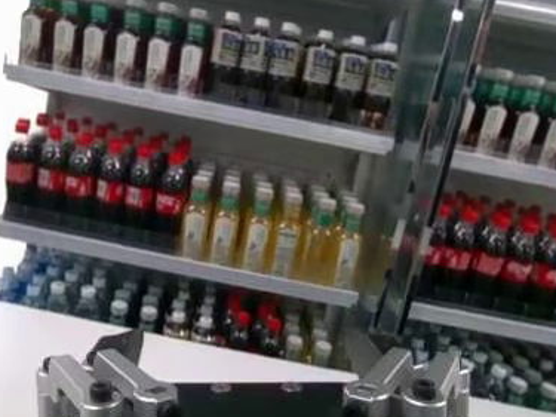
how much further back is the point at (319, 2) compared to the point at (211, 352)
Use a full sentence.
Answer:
Taking the point at (211, 352) as the reference, the point at (319, 2) is farther away by 70.7 cm.
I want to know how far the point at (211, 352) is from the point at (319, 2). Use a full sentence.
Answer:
The distance of the point at (211, 352) from the point at (319, 2) is about 101.4 cm.
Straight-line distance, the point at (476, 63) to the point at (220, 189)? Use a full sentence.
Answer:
A string stretched from the point at (476, 63) to the point at (220, 189) would measure 58.8 cm.
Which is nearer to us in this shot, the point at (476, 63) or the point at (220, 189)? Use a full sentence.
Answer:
Measured from the camera, the closer of the point at (476, 63) and the point at (220, 189) is the point at (476, 63).
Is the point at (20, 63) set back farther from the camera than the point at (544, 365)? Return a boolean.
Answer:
false
